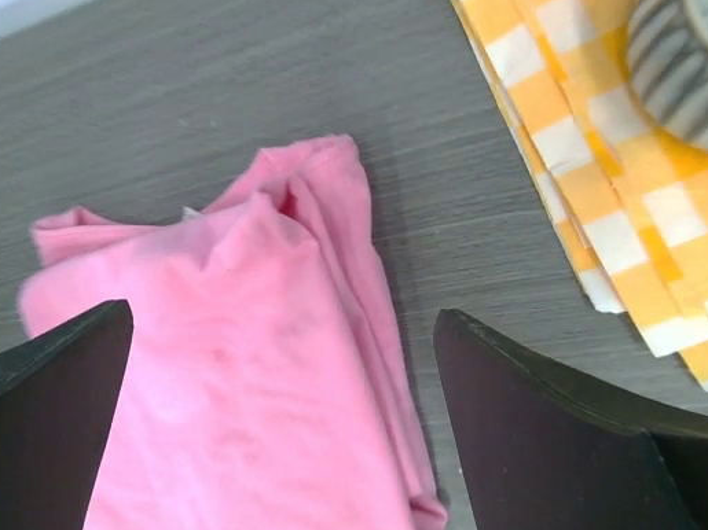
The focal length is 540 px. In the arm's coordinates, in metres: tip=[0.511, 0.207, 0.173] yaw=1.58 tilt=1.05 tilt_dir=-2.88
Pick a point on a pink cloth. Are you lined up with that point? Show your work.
Pink cloth: pixel (267, 463)
Spot straight below the gripper: (383, 323)
Error right in the picture ≈ -0.057 m
Error up in the picture ≈ -0.068 m
Picture right, in the arm's axes = (cos(yaw), sin(yaw)) = (cos(1.58), sin(1.58)) = (-0.009, 1.000)
Picture up, in the arm's axes = (-sin(yaw), cos(yaw)) = (-1.000, -0.009)
Move = error right × picture right + error up × picture up = -0.057 × (-0.009, 1.000) + (-0.068) × (-1.000, -0.009) = (0.069, -0.056) m
Target = tip + move = (0.511, 0.207) + (0.069, -0.056) = (0.580, 0.151) m
Length of the move = √(0.069² + (-0.056)²) = 0.089 m
Lined up (within 0.02 m)? 0.089 ≥ 0.02, so no
